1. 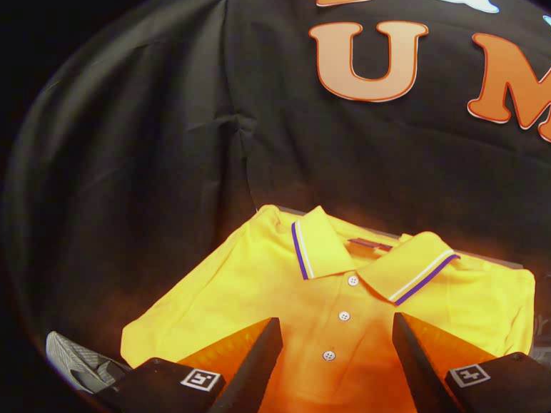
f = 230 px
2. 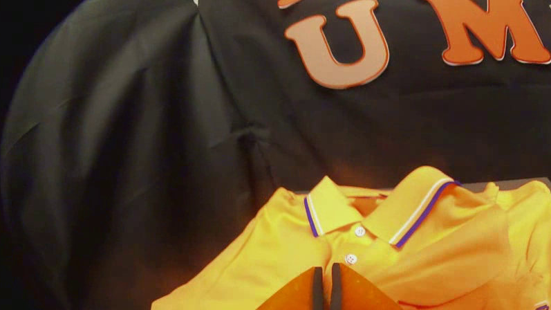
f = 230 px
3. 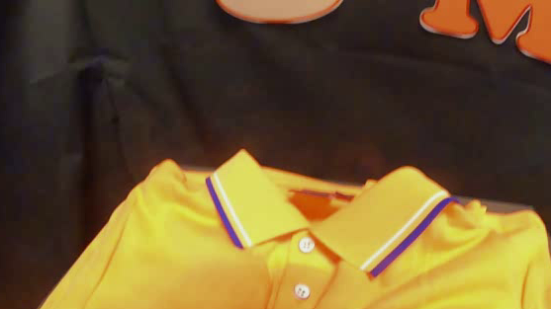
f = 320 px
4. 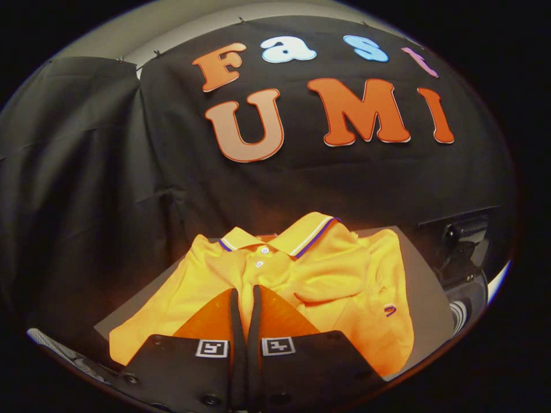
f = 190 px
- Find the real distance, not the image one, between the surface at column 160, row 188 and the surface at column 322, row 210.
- ~77.9cm
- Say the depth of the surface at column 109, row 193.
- ~57.1cm
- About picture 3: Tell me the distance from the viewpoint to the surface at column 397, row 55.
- ~65.8cm
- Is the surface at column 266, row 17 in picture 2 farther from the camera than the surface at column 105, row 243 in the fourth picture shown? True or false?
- true
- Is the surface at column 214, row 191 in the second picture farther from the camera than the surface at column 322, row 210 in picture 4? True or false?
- true
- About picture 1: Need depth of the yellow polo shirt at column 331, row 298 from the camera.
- ~20.0cm
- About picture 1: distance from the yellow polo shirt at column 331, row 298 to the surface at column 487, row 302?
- ~16.7cm
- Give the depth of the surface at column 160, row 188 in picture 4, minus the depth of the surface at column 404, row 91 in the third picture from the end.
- 19.4cm
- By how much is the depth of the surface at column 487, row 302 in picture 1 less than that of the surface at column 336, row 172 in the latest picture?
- 55.2cm
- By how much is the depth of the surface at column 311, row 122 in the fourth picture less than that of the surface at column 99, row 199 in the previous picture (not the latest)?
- 17.6cm
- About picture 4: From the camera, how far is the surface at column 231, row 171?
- ~78.8cm
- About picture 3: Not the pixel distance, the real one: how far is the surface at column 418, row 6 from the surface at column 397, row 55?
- ~14.7cm
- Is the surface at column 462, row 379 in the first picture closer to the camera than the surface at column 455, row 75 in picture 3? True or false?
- true
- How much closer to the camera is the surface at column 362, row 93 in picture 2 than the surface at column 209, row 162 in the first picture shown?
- 13.6cm
